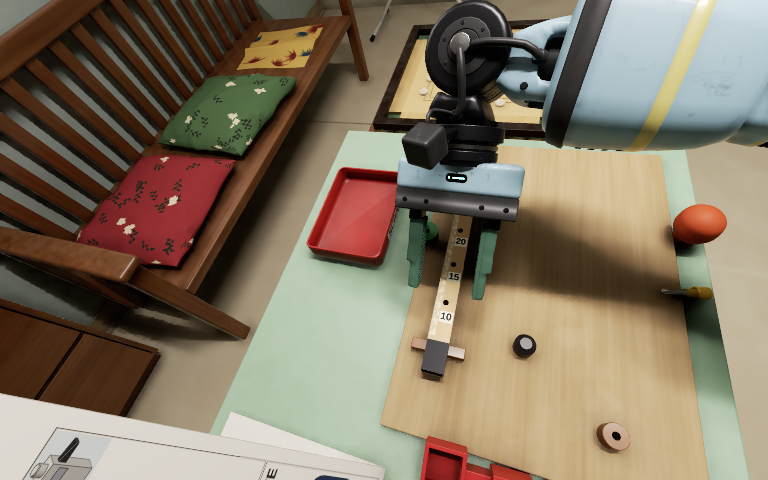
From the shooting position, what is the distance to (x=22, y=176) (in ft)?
3.381

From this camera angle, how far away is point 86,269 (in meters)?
0.802

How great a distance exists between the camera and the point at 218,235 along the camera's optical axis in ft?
3.514

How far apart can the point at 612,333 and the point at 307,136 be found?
174.0 centimetres

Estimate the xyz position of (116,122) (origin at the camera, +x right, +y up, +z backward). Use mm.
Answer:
(-1066, 468, -1330)

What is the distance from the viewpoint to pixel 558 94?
22.3 cm

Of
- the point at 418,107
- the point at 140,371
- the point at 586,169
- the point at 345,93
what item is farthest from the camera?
the point at 345,93

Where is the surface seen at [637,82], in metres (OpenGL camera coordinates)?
(0.155, 0.096, -0.204)

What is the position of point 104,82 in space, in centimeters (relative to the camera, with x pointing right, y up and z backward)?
(-106.4, 60.0, -127.1)

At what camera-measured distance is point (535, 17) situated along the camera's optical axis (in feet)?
6.590

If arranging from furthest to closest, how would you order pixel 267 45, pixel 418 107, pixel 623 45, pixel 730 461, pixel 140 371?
pixel 267 45, pixel 140 371, pixel 418 107, pixel 730 461, pixel 623 45

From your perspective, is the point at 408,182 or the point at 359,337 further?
the point at 359,337

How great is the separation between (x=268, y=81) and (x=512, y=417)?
142.7 cm

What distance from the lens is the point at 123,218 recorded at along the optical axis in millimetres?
1068

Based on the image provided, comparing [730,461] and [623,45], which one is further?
[730,461]

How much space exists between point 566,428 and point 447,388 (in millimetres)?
116

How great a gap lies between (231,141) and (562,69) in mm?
1225

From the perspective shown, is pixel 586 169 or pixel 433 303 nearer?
pixel 433 303

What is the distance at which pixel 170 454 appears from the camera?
0.208m

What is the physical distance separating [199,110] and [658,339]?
4.937ft

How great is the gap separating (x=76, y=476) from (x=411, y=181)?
11.55 inches

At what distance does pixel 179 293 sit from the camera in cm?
95.5

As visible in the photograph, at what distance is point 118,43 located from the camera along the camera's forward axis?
4.021 feet
